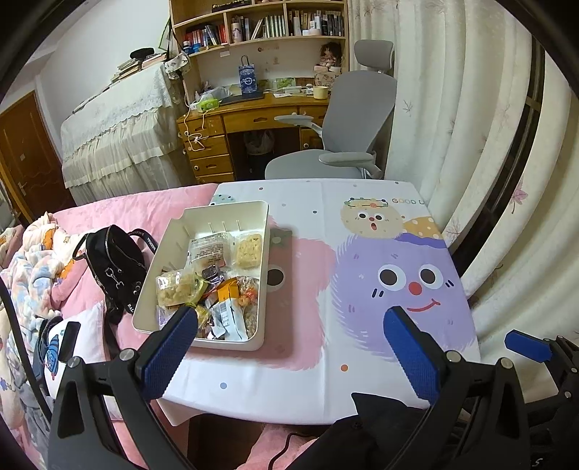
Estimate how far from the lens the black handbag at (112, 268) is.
~20 in
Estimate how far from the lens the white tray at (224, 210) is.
~20 in
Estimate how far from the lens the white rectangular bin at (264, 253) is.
~16 in
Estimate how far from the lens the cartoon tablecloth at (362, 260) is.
~18 in
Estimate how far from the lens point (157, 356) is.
~3 in
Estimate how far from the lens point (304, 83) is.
~56 in
